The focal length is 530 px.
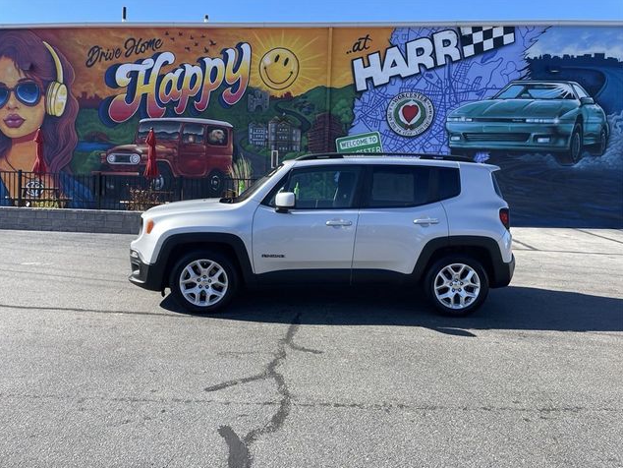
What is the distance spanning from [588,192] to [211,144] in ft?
41.0

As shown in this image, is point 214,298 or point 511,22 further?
point 511,22

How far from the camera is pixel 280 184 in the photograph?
6.00m

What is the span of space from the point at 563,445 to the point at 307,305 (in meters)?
3.64

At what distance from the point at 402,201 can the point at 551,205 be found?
13.2 metres

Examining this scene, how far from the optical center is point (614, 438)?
3.31m

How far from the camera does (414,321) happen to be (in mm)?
5834

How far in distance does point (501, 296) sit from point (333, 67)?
40.9 ft

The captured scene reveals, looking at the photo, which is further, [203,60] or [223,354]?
[203,60]

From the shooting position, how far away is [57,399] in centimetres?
372

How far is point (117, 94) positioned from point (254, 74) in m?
4.92

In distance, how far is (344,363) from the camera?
4532mm

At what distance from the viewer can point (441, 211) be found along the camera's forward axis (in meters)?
5.97

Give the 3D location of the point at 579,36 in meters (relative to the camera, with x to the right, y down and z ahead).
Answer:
(8.61, -6.34, 17.09)

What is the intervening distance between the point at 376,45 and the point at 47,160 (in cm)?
1206

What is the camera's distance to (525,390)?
4034 mm

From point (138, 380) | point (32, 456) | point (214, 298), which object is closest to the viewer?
point (32, 456)

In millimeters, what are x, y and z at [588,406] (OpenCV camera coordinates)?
(1967, 1227, 3781)

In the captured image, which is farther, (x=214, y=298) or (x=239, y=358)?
(x=214, y=298)

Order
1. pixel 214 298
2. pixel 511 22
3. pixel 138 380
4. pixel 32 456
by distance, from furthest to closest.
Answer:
pixel 511 22, pixel 214 298, pixel 138 380, pixel 32 456

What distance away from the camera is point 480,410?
3.68 metres

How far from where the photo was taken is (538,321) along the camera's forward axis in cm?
602

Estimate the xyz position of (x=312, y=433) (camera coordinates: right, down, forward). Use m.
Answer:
(0.01, 1.25, 3.32)
